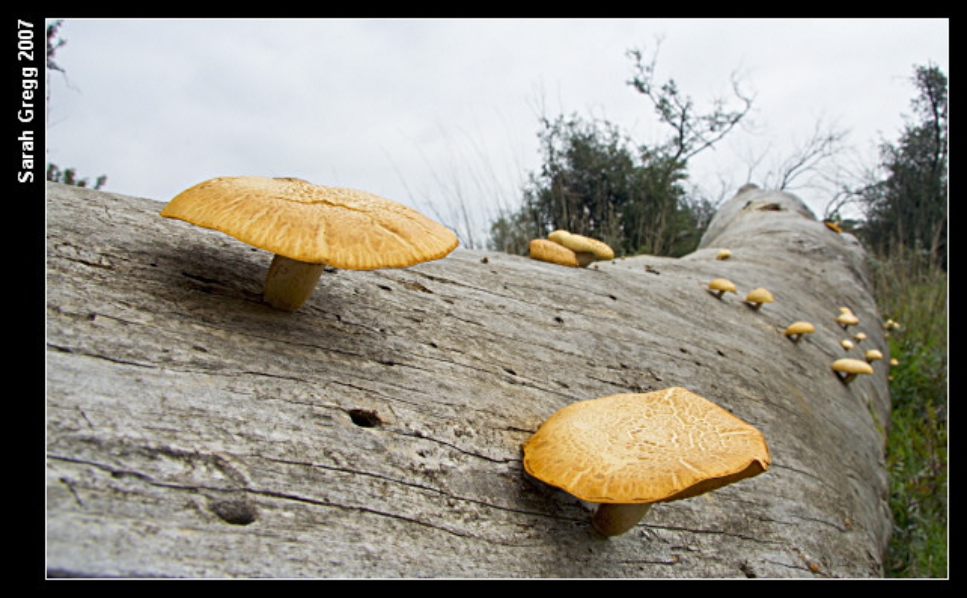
Can you estimate how wide the mushroom stem seen at 291,282 actually is (meters)?
0.016
Sanity check: how long is the yellow mushroom seen at 312,228 really (meters)?
0.078
I'm curious how long the small mushroom cluster seen at 570,249 is. Give it in meters.
0.051
